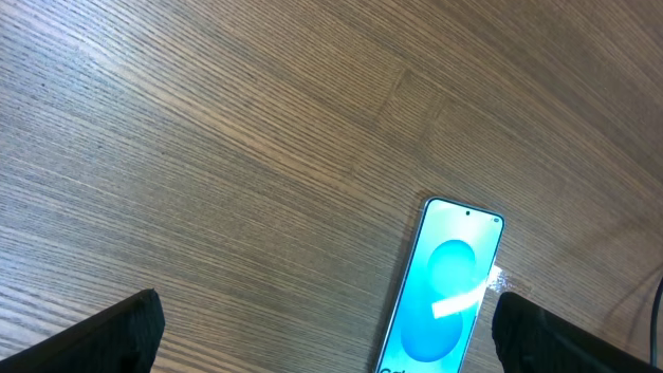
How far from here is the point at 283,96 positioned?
0.697 ft

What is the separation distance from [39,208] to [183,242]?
0.075 m

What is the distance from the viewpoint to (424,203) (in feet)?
0.811

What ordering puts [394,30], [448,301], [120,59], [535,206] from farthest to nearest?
[535,206] → [448,301] → [394,30] → [120,59]

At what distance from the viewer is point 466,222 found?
0.248 metres

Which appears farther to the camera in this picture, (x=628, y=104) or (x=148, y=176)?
(x=628, y=104)

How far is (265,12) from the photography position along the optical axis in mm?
205

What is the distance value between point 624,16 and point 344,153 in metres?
0.268

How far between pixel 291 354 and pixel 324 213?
3.89 inches

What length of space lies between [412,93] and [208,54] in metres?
0.133

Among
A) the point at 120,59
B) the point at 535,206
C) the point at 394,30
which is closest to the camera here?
the point at 120,59

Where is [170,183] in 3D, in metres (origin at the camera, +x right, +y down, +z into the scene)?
(-0.094, -0.002, 0.200)

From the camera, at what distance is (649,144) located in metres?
0.304

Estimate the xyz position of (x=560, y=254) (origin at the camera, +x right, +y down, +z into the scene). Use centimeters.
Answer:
(19.6, 5.8, 28.9)

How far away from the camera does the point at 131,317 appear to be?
3.19 inches

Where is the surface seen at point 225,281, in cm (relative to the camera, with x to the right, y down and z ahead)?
(-6.6, 6.0, 21.4)

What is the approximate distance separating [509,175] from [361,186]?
0.405 ft

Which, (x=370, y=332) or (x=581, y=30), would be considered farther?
(x=581, y=30)

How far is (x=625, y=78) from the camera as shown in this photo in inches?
11.35

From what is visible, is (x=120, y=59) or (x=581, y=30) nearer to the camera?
(x=120, y=59)

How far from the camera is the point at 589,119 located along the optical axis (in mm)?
282

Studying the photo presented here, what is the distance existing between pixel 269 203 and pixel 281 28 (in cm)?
10.8

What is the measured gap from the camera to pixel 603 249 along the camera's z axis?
0.302m
